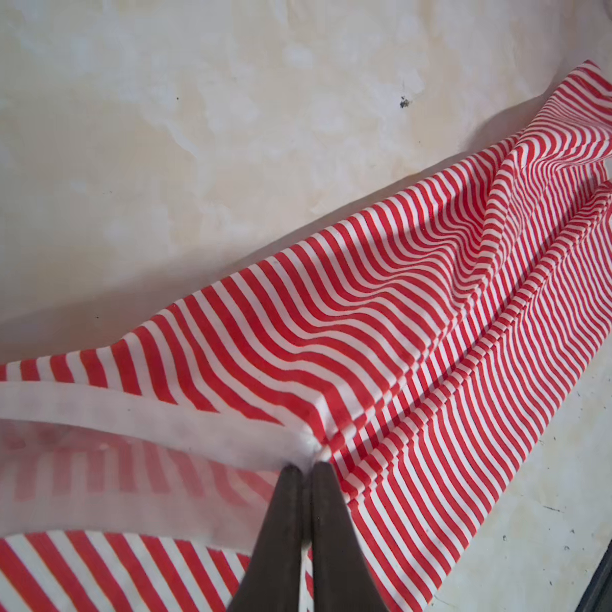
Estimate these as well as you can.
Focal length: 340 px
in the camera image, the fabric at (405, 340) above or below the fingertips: Above.
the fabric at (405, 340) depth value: 17.6 cm.
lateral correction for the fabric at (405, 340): Right.
